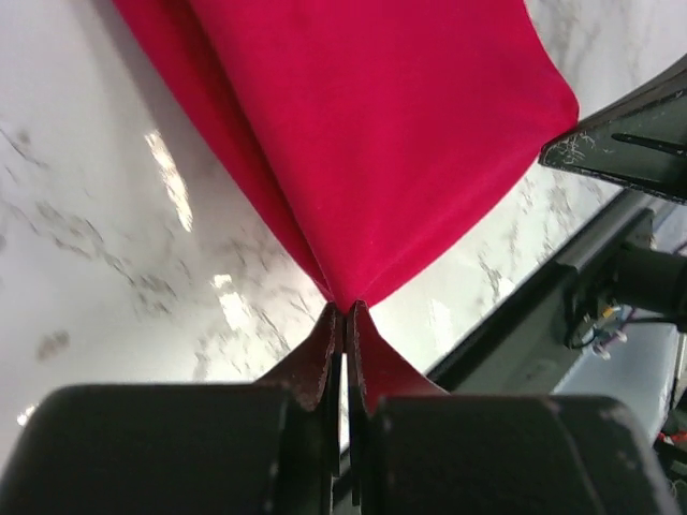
distance from the point at column 418, row 484 to the point at column 79, row 258 in cm?
Answer: About 14.2 cm, straight-line.
Checking: how far is the point at column 496, row 351 from the point at column 263, row 204 in cm?
Answer: Around 24.8 cm.
Report the point-to-point distance between the point at column 32, row 63 and the point at column 336, row 203. I need it in cm.
Answer: They're about 9.9 cm apart.
